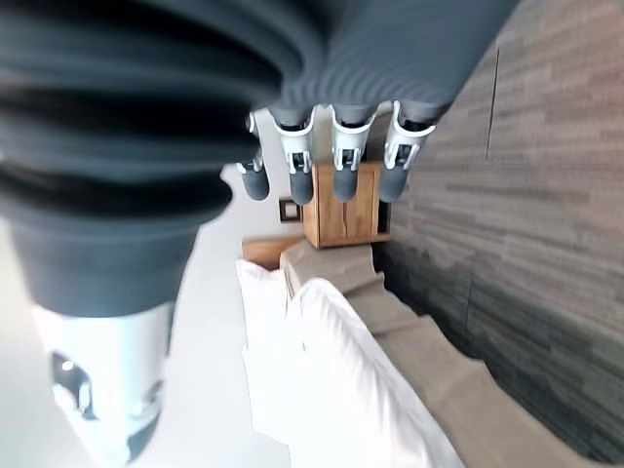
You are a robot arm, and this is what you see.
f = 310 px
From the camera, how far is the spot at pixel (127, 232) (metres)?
0.061 metres.

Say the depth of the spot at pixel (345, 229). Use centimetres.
127.8 centimetres.

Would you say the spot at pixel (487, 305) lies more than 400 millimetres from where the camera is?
Yes.

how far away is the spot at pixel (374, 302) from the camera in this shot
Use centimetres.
85.7 centimetres.

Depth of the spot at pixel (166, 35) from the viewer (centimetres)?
4.7 centimetres.

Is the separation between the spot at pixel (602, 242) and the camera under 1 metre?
Yes.

